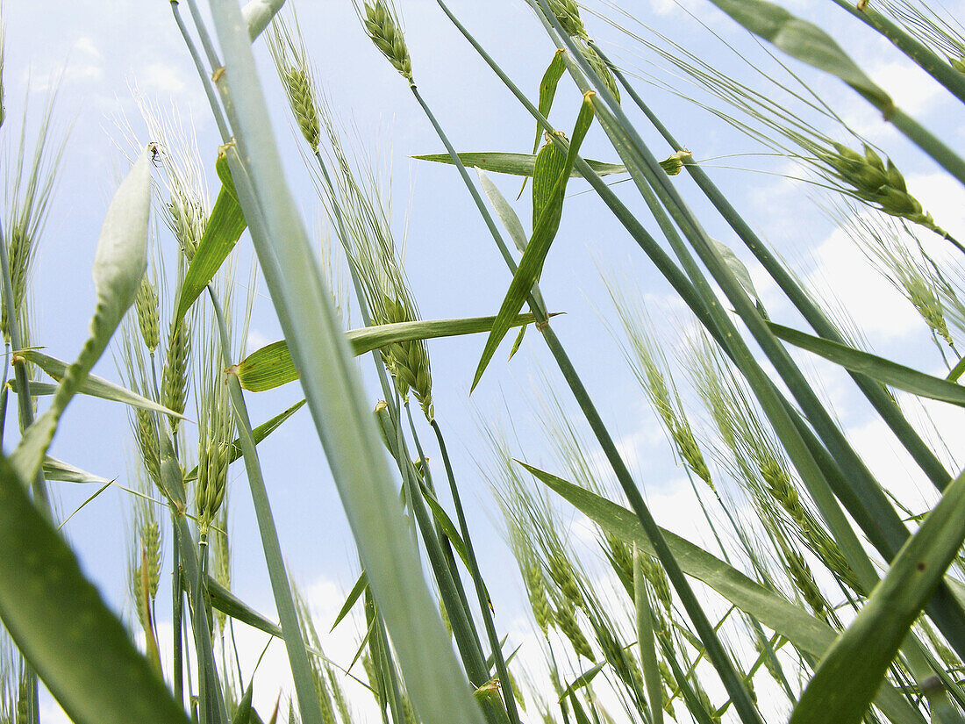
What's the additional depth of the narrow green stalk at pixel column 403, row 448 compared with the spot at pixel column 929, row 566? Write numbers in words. Two hundred seventeen millimetres.
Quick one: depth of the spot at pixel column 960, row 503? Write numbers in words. Two hundred eighteen millimetres.
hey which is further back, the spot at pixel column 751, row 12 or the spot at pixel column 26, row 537 The spot at pixel column 751, row 12.
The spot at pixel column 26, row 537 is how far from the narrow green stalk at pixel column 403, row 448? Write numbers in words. Two hundred ninety millimetres.
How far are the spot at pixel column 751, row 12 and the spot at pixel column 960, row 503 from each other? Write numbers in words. One hundred sixty-seven millimetres.
